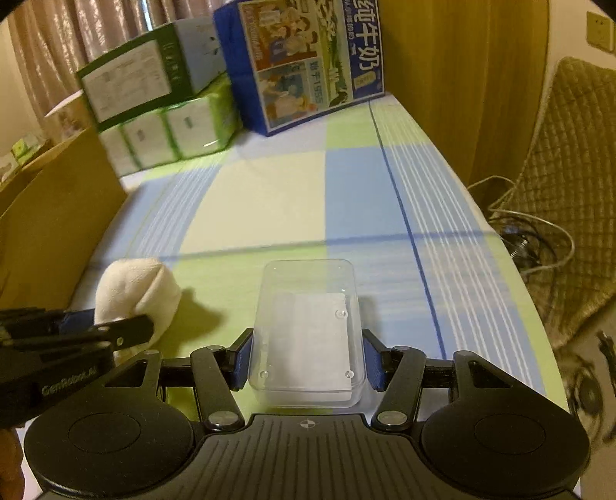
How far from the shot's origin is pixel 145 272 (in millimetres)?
164

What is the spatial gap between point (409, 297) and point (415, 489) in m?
0.180

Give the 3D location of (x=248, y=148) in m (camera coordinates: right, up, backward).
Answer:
(-0.088, 0.178, -0.403)

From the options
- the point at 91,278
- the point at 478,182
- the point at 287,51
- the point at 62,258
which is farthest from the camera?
the point at 478,182

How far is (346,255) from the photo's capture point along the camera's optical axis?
0.241m

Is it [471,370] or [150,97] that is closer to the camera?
[471,370]

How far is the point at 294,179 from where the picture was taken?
328 millimetres

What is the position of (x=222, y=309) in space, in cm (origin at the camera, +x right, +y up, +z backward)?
(-6.8, -3.4, -22.3)

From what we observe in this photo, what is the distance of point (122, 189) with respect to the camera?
1.195ft

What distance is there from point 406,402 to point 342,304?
3.07 inches

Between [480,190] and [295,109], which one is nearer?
[295,109]

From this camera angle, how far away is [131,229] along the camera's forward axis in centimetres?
31.8

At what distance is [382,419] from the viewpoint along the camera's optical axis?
5.8 centimetres

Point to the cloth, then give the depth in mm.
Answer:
[135,289], 162 mm

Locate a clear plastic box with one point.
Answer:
(308, 331)

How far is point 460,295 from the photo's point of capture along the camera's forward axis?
0.653 feet

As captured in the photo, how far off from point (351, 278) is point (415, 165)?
9.34 inches

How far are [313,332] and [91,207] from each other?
0.346m

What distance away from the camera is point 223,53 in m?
0.352
